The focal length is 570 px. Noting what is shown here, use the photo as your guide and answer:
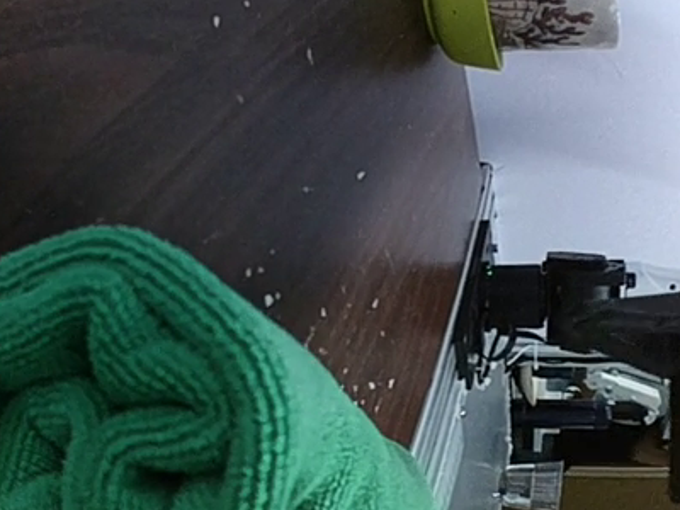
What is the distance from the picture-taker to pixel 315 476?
3.19 inches

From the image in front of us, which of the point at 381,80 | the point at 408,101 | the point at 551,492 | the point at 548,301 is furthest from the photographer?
the point at 551,492

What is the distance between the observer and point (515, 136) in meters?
0.670

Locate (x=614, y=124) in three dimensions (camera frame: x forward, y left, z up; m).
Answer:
(0.620, -0.330, 0.152)

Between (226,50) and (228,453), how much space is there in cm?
13.4

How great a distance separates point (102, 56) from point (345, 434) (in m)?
0.097

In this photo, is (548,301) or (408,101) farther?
(548,301)

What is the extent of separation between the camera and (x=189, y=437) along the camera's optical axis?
0.226ft

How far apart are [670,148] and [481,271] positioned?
30.9cm

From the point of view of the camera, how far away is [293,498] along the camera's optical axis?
0.073 meters

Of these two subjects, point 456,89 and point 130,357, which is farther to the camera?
point 456,89

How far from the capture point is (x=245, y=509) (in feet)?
0.214

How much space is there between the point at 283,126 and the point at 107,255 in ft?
0.445

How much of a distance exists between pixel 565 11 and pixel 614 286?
23.5cm

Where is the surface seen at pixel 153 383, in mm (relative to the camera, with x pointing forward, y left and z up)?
(70, 24, -17)

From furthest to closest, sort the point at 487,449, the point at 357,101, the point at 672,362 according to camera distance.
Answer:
the point at 487,449 → the point at 357,101 → the point at 672,362

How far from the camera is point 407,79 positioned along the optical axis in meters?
0.357

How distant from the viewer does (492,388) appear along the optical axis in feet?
2.246

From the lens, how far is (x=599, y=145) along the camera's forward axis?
0.639 meters

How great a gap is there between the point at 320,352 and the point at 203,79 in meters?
0.119

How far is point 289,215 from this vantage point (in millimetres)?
204

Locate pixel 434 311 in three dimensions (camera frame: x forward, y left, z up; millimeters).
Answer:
(410, -68, -41)

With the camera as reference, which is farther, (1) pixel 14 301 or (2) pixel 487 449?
(2) pixel 487 449
